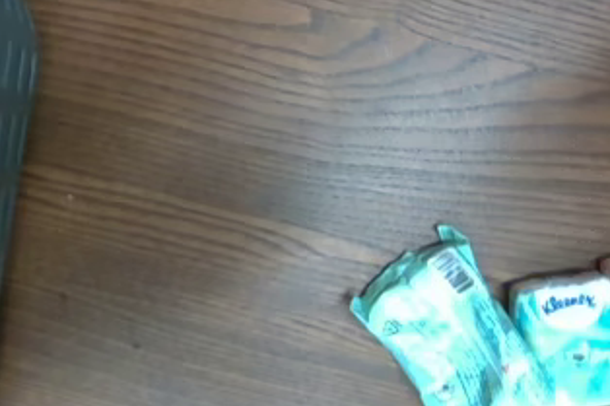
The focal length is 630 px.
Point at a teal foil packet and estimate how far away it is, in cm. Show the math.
Pixel: (428, 309)
Opposite edges: (411, 378), (503, 314)
Apparent size = √((503 − 411)² + (378 − 314)²) = 112 px
Real size ≈ 6.4 cm
Depth = focal length × real size ÷ apparent size = 630 × 6.4 ÷ 112 = 36.0 cm
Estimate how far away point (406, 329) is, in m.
0.36
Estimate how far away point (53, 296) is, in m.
0.38
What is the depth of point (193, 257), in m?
0.38
